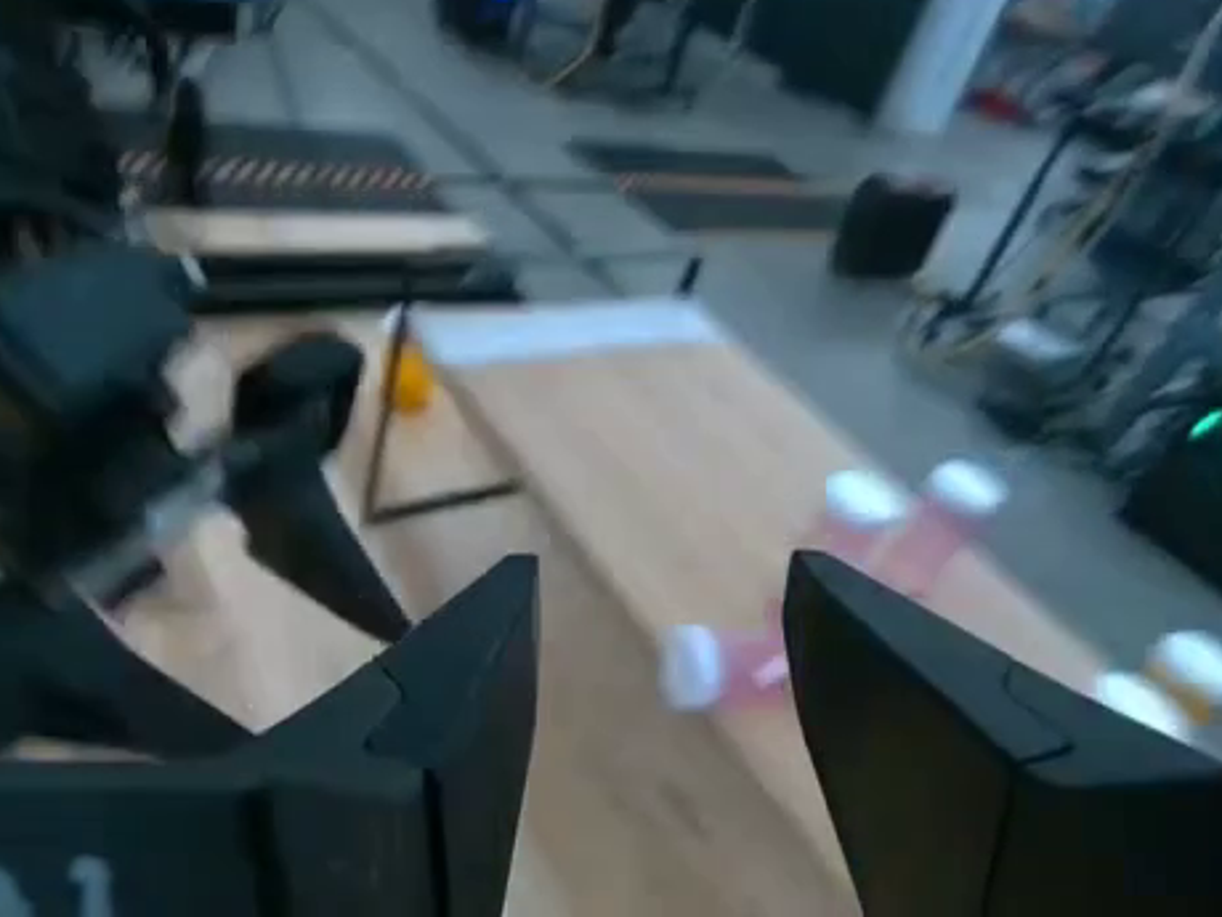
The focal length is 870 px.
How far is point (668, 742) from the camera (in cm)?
46.5
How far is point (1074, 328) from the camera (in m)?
3.39
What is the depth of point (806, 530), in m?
0.40
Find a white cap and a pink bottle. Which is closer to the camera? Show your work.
White cap: pixel (692, 660), depth ~ 29.3 cm
Pink bottle: pixel (962, 495), depth ~ 34.2 cm
Depths: 29.3 < 34.2
Answer: white cap
